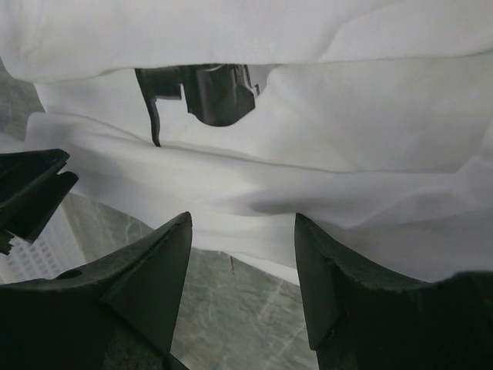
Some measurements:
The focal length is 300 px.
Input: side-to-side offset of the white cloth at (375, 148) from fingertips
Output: right: 5.5 cm
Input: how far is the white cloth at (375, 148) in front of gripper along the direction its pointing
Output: 0.8 cm
